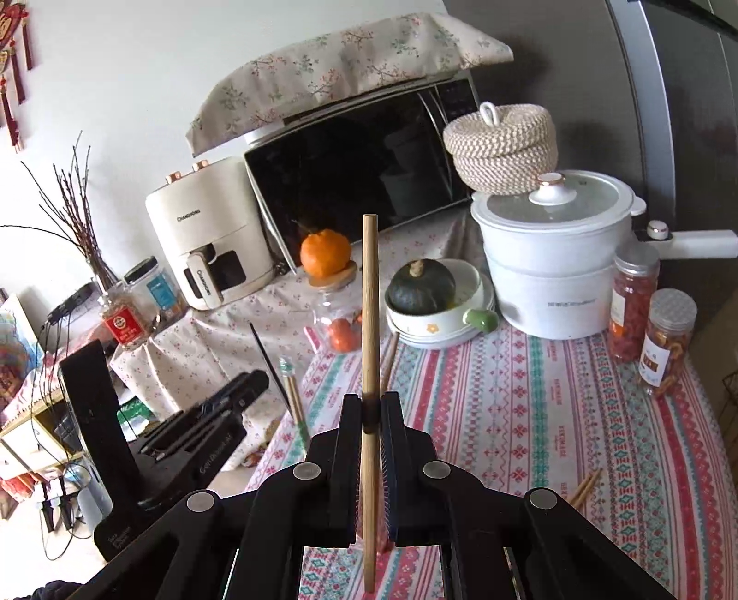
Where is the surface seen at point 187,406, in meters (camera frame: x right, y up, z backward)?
(-0.436, -0.231, -0.693)

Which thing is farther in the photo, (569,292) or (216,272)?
(216,272)

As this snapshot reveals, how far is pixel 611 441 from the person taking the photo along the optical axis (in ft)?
0.911

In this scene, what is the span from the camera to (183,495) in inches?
5.06

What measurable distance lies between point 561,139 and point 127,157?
111.0 centimetres

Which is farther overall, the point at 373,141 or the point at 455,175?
the point at 455,175

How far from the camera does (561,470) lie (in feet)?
0.927

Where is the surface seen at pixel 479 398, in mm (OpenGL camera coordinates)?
(139, -113, -404)

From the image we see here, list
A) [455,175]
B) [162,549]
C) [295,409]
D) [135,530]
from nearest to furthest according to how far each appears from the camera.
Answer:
[162,549]
[135,530]
[295,409]
[455,175]

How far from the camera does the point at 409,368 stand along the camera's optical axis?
49.2 centimetres

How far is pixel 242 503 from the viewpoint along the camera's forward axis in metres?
0.071

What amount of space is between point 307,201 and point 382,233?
0.177 m

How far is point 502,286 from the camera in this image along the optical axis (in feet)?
1.464

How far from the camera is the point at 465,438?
0.364 metres

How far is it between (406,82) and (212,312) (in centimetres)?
62.1

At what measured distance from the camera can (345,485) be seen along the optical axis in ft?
0.247

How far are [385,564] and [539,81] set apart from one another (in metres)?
0.879
